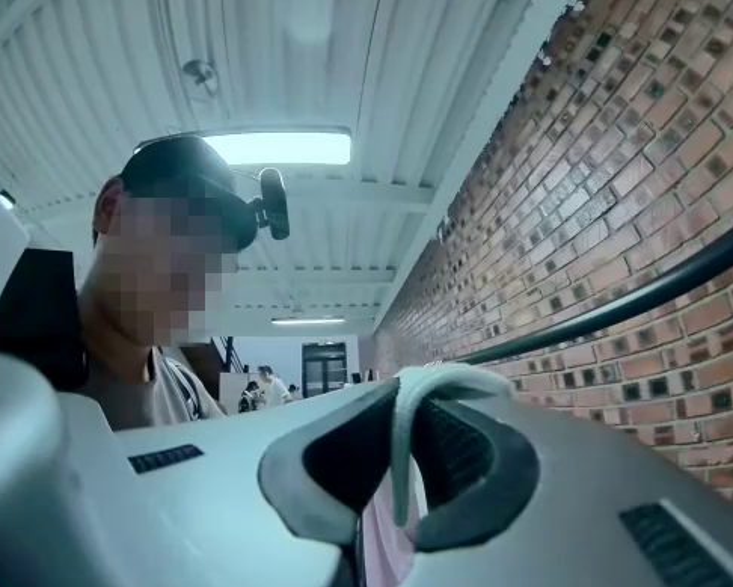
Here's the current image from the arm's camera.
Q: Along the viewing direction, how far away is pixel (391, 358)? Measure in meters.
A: 3.092 m
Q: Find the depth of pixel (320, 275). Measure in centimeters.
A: 299.3 cm
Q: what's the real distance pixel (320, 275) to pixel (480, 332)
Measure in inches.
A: 91.1 in
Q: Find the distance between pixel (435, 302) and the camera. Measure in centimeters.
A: 158.7 cm
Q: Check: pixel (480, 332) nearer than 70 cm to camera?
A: no
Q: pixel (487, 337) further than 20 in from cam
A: yes
